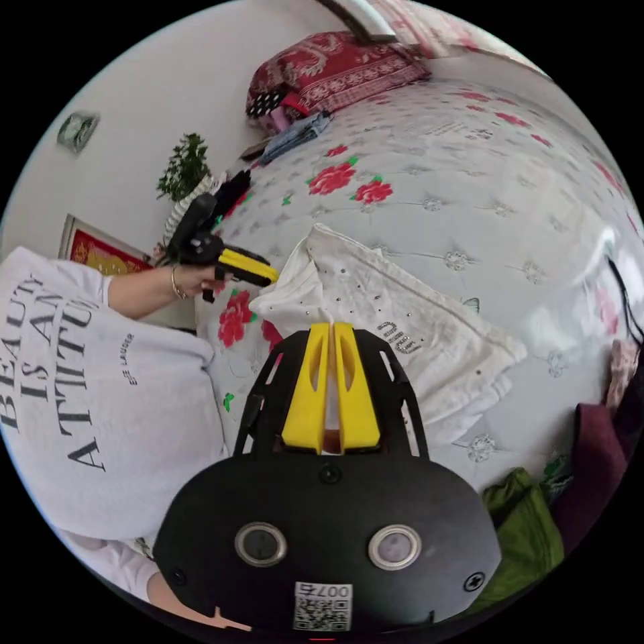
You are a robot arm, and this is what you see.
Relative to the camera, the point at x=225, y=369 sits at a depth of 44.2 centimetres.
The point at x=337, y=206 lies at roughly 42.4 centimetres from the camera.
From the viewpoint of this photo, the point at x=208, y=373 is 47.9 centimetres away.
The photo places the point at x=231, y=337 at a depth of 46.4 centimetres.
